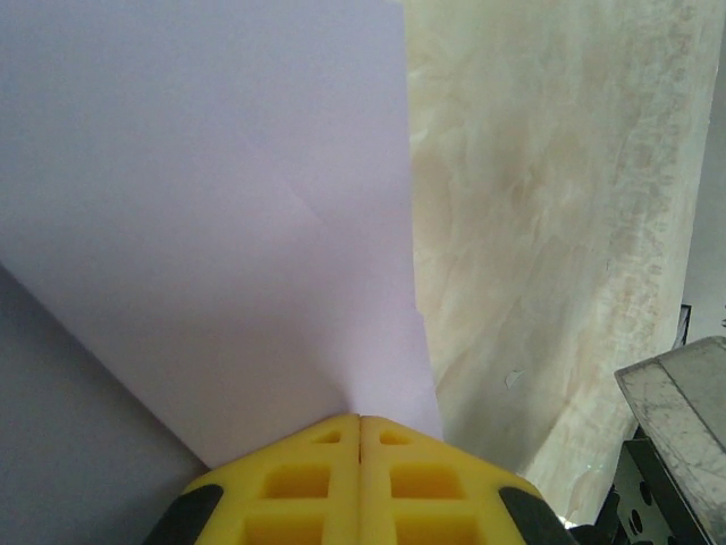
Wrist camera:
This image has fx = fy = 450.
1. Tell me which of the spot at pixel (677,97) and the spot at pixel (234,370) sits nearer to the lens. Answer in a sentence.
Between the spot at pixel (677,97) and the spot at pixel (234,370), the one more in the foreground is the spot at pixel (234,370).
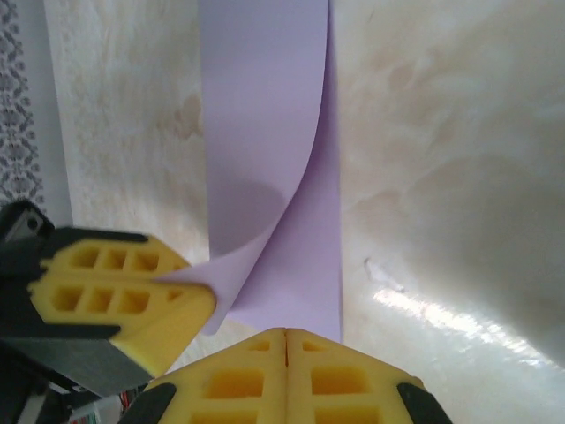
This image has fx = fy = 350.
2. Tell me which of the spot at pixel (69,339) and the spot at pixel (227,374) sits nearer to the lens. Answer in a sentence.
Between the spot at pixel (69,339) and the spot at pixel (227,374), the one more in the foreground is the spot at pixel (227,374).
